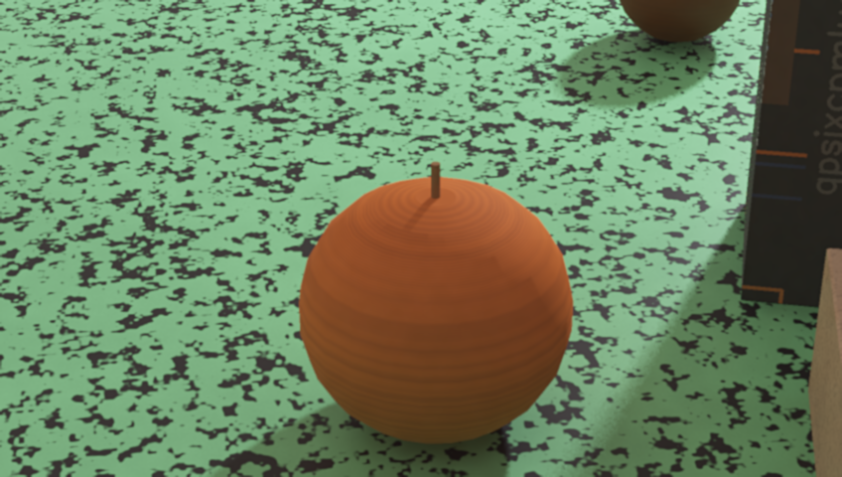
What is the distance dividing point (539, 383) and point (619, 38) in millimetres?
320

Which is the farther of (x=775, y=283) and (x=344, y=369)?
(x=775, y=283)

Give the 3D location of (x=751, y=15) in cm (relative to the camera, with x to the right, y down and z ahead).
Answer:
(15.3, -10.3, 75.8)

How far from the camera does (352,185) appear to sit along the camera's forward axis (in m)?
0.611

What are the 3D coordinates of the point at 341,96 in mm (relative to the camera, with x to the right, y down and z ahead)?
(-33, -59, 681)

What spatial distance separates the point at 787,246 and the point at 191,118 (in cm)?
25.7

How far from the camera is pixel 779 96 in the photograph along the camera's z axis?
19.68 inches

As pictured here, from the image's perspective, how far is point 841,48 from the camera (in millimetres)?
489

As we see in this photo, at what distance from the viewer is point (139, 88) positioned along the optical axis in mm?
689

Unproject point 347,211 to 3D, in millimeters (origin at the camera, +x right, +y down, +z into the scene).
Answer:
(-21, -8, 456)

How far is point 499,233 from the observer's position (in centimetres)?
44.0

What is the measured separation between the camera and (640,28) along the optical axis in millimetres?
721

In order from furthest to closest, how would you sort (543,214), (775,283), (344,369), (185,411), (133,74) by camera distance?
1. (133,74)
2. (543,214)
3. (775,283)
4. (185,411)
5. (344,369)

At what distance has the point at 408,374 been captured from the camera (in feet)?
1.415

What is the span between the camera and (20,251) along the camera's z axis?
1.864 ft

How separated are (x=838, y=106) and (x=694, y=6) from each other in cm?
20.9

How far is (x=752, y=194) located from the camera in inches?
20.36

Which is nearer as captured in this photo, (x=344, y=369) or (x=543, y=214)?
(x=344, y=369)

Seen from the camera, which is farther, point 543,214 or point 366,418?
point 543,214

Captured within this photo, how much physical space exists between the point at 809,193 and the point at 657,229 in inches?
3.05

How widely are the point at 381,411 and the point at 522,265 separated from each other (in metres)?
0.055

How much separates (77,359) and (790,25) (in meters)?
0.240

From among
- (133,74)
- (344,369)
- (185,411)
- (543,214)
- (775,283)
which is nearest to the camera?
(344,369)
